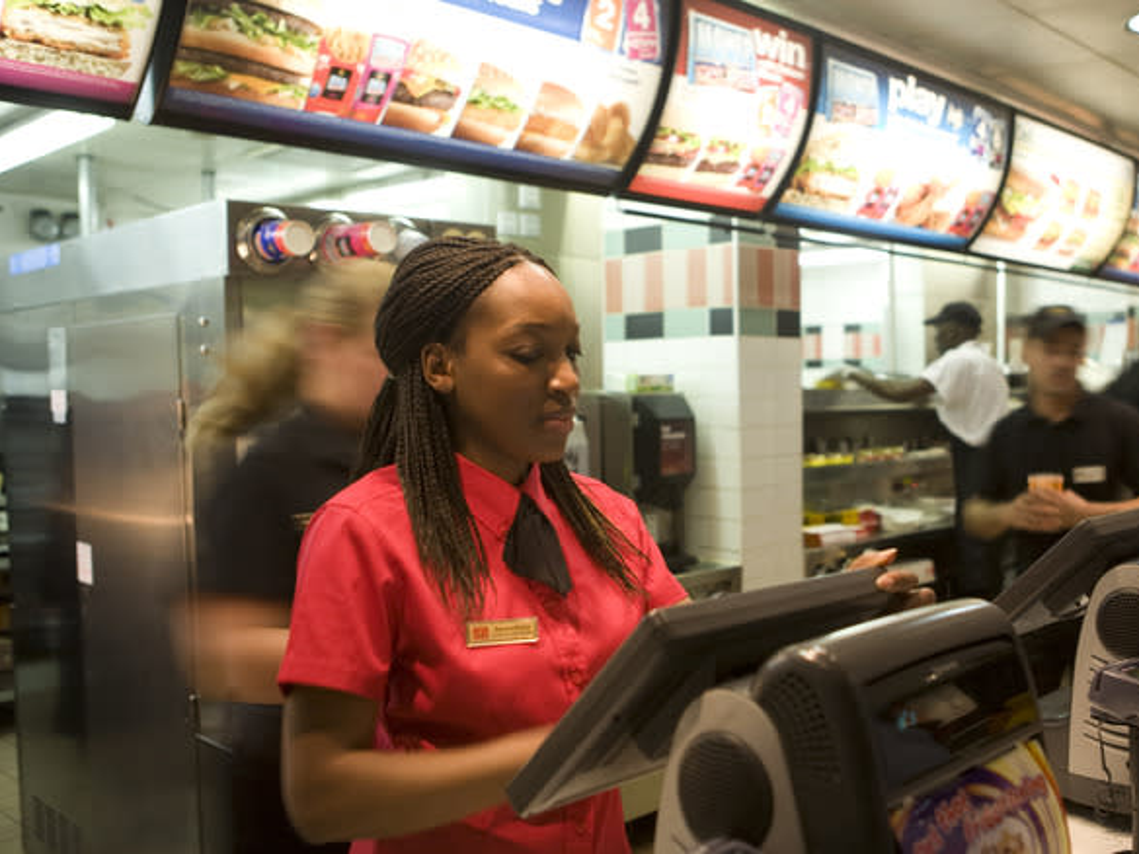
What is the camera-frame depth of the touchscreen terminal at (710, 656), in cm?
92.9
